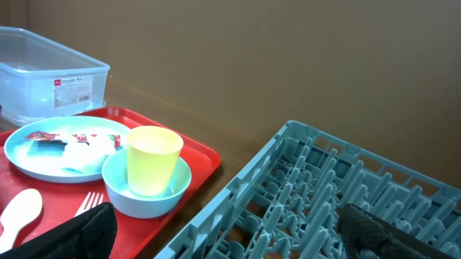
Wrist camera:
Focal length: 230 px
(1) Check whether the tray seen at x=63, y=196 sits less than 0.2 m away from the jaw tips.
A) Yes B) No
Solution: B
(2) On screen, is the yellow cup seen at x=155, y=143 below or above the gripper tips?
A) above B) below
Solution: A
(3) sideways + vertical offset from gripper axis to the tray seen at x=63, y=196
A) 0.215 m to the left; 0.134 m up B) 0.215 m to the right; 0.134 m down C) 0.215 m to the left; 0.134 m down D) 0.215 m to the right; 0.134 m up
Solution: C
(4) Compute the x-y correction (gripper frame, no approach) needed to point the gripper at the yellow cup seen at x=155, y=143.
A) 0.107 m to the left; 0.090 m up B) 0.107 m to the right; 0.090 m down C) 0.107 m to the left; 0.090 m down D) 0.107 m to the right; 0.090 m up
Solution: C
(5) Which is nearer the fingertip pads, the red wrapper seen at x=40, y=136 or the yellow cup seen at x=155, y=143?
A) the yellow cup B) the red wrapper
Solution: A
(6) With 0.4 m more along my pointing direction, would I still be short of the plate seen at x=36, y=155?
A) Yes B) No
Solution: B
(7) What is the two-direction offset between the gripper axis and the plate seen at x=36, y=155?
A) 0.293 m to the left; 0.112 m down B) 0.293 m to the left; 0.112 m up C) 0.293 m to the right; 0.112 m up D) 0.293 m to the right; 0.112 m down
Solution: A
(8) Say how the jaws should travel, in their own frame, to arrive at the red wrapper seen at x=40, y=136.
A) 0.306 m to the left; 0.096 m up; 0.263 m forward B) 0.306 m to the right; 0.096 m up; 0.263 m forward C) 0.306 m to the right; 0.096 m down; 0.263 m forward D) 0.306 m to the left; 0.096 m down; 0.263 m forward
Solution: D
